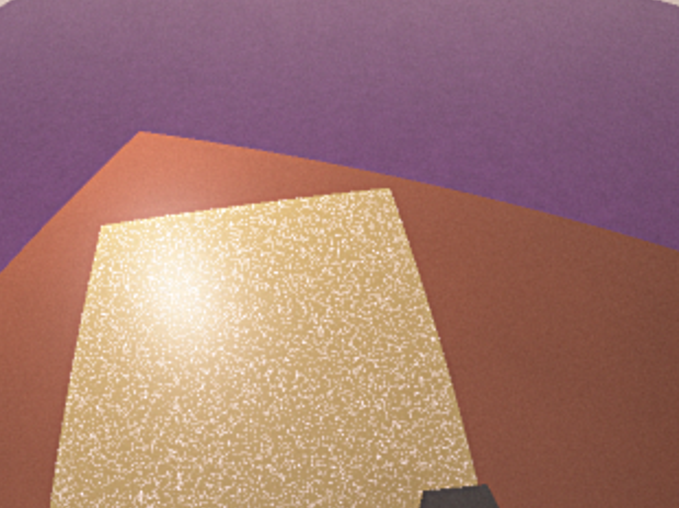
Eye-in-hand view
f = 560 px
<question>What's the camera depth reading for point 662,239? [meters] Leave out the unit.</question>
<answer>1.74</answer>
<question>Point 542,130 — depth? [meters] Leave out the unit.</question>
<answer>2.20</answer>
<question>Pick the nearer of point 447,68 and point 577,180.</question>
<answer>point 577,180</answer>
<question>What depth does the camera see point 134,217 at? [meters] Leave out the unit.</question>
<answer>0.54</answer>
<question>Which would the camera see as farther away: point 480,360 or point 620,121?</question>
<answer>point 620,121</answer>
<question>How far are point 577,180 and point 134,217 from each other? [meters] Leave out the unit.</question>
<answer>1.81</answer>
